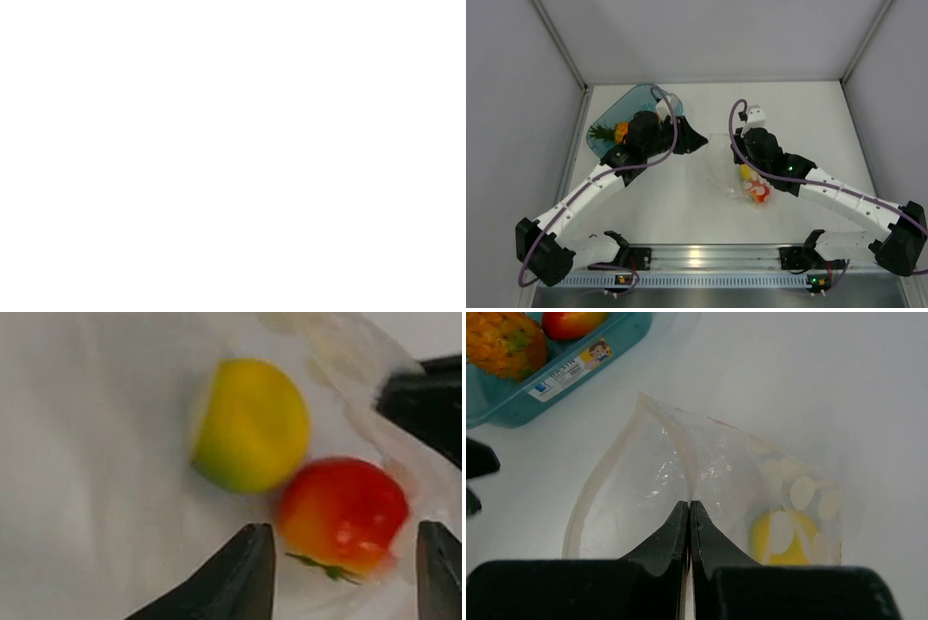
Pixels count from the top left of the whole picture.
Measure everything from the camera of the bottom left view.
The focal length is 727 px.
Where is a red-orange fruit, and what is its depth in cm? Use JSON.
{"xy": [342, 513], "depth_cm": 40.5}
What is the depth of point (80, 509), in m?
0.38
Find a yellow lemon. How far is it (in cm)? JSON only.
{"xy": [251, 424], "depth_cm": 38.4}
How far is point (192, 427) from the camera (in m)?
0.42
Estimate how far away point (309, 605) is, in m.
0.45
